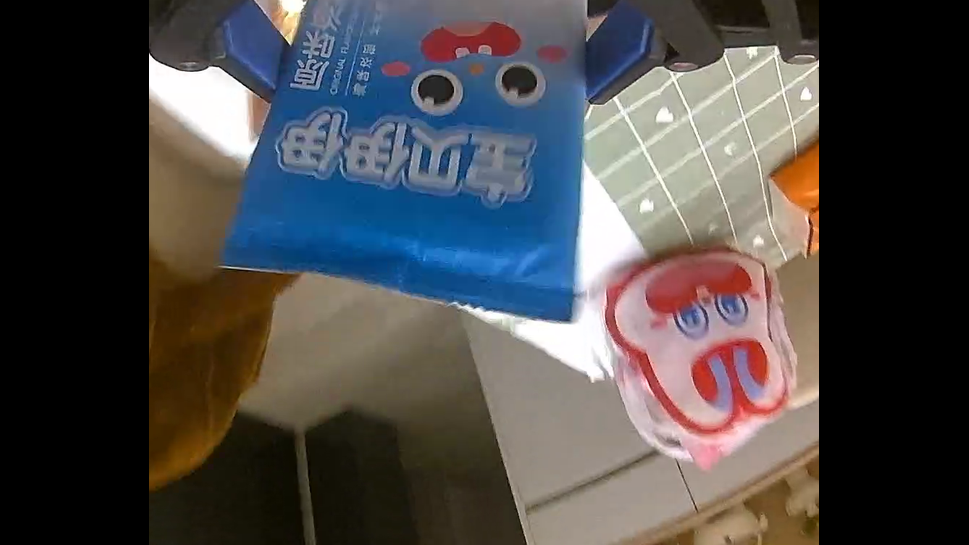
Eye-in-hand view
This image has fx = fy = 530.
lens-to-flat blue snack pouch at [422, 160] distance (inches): 4.1
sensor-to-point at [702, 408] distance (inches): 18.8
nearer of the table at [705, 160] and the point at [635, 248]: table at [705, 160]
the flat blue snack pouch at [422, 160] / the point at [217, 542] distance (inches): 80.8
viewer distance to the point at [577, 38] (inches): 4.3
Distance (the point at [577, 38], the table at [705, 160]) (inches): 16.1
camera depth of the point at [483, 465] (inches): 121.5
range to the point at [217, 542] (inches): 63.7
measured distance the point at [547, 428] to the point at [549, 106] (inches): 57.2
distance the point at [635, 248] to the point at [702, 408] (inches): 6.9
